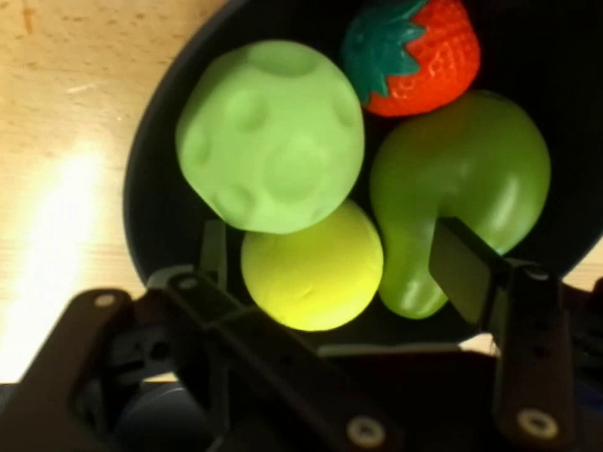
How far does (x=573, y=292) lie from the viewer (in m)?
0.128

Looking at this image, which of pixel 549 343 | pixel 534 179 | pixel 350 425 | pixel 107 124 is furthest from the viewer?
pixel 107 124

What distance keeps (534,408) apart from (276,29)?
14.3 cm

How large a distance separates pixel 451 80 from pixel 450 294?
0.070 meters

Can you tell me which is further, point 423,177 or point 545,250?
point 545,250

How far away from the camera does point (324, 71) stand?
13.6 centimetres

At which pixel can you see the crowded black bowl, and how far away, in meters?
[585, 75], 0.166 meters

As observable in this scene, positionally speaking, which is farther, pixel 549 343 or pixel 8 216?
pixel 8 216

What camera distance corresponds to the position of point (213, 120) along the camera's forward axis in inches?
5.17

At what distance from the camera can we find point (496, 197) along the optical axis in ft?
0.525

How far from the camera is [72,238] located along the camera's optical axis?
21.7 centimetres

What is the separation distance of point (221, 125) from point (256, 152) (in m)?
0.013

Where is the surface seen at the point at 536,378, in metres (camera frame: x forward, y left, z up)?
(0.079, -0.038, -0.025)

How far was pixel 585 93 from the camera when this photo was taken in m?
0.169

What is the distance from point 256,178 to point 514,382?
84mm

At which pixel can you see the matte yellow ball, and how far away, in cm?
[312,273], 16.5 cm

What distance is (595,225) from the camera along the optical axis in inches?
7.14

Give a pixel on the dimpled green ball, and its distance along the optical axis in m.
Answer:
(271, 134), 0.130 m

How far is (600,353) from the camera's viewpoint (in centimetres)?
12.3

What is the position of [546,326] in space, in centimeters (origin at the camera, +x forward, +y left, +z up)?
(9.7, -4.9, -2.0)
